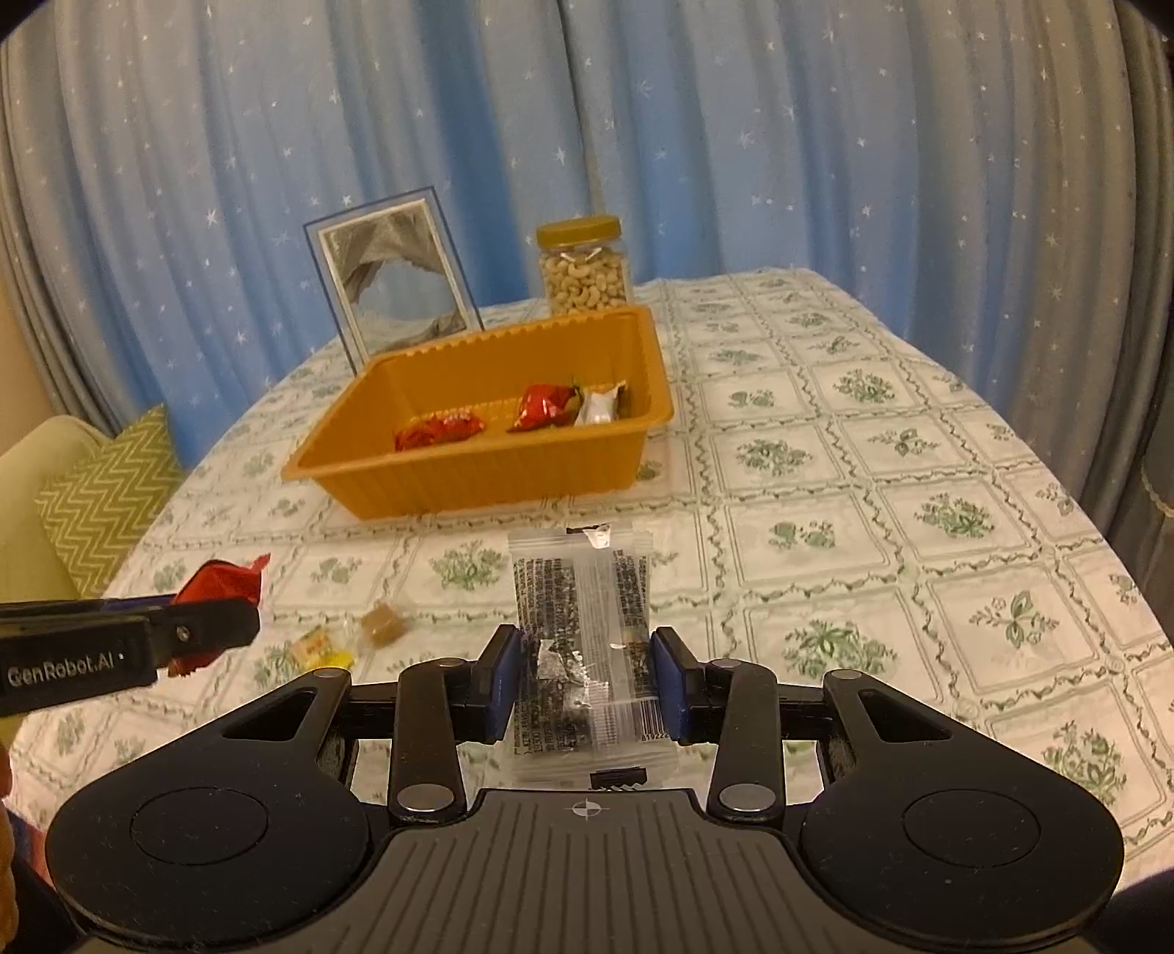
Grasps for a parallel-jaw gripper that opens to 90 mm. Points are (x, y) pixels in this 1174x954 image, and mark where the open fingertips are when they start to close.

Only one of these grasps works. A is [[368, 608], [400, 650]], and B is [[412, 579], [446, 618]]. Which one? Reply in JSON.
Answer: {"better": "A", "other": "misses"}

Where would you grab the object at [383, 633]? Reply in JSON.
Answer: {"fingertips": [[353, 648], [414, 608]]}

